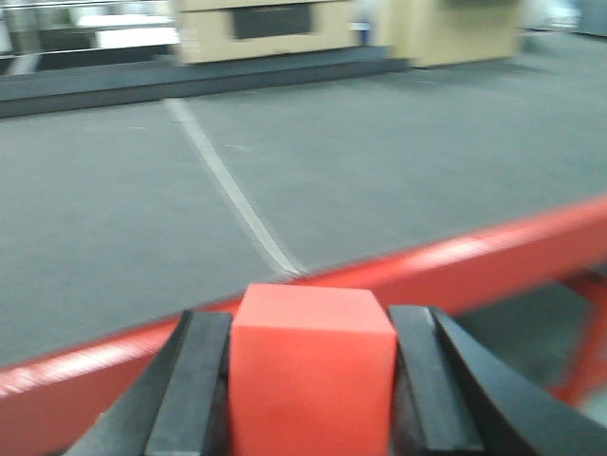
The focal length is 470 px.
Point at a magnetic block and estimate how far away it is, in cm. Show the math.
Position in the image: (313, 349)
Opposite edges: (229, 370), (393, 370)
Size in pixels = 393 - 229 = 164 px
Physical size ≈ 3.2 cm
Depth = focal length * physical size / size in pixels = 470 * 3.2 / 164 = 9.2 cm
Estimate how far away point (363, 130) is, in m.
1.001
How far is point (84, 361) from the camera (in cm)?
45.4
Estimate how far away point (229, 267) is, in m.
0.583
